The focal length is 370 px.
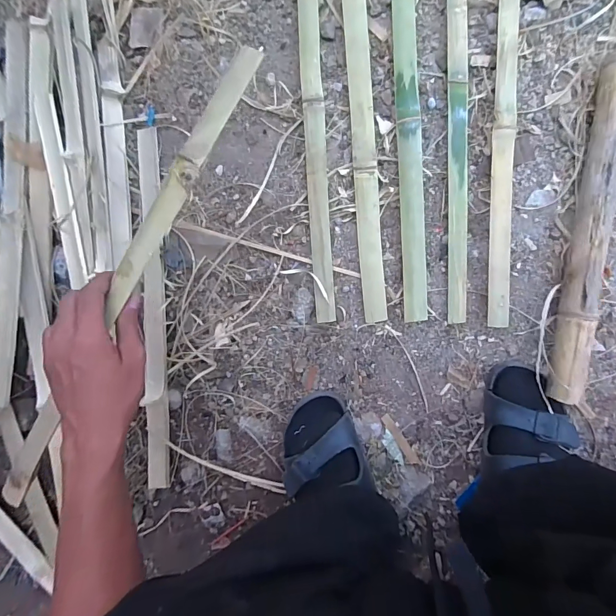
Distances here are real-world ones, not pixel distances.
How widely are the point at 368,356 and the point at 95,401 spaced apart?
0.32 meters

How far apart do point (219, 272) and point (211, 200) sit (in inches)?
4.03

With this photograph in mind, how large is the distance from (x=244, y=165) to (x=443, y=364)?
0.39 metres

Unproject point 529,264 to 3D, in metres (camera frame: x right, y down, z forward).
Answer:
(0.295, -0.059, 0.466)

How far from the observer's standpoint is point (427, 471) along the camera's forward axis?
53.0cm

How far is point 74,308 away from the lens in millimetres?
349

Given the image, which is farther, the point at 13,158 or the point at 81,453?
the point at 13,158

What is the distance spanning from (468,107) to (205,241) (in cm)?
39.8

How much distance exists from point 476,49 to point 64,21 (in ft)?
1.73

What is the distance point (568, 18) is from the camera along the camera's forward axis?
40.5cm

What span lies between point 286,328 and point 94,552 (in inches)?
11.71

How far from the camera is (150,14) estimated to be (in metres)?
0.50

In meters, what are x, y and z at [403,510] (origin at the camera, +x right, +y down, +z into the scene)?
(0.133, 0.272, 0.527)

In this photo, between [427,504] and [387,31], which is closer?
[387,31]

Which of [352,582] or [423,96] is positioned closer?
[352,582]

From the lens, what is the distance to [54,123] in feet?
1.67

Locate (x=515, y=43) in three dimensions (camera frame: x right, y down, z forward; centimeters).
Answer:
(25.2, -32.2, 40.4)

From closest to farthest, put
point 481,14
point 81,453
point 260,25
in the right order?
point 81,453 → point 481,14 → point 260,25

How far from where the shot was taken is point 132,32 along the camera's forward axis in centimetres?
51.0

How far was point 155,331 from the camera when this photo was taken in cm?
54.8

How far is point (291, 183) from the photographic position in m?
0.51

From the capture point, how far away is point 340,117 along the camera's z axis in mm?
488

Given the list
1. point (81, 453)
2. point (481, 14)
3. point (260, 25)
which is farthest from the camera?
point (260, 25)
